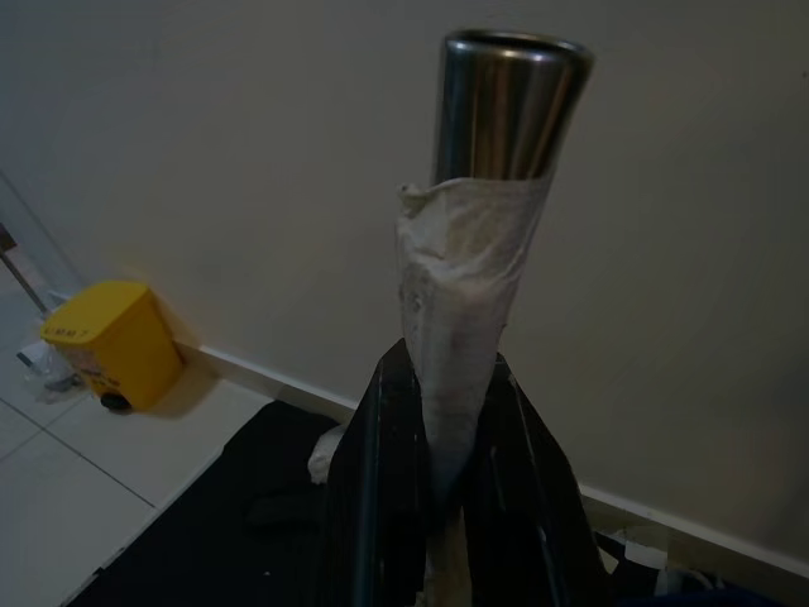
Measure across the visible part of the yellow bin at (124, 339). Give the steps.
Real size ≈ 20.1 cm
Endpoints: (84, 377), (157, 308)
Size in pixels = √((157 - 84)² + (377 - 308)²) = 100 px
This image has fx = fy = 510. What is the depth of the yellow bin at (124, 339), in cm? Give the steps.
Depth = focal length · real size / size in pixels = 510 · 20.1 / 100 = 102.5 cm
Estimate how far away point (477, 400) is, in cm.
6.5
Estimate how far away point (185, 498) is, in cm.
89.4
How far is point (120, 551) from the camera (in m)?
0.836
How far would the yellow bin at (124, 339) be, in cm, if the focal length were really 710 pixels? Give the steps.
Depth = focal length · real size / size in pixels = 710 · 20.1 / 100 = 142.7 cm
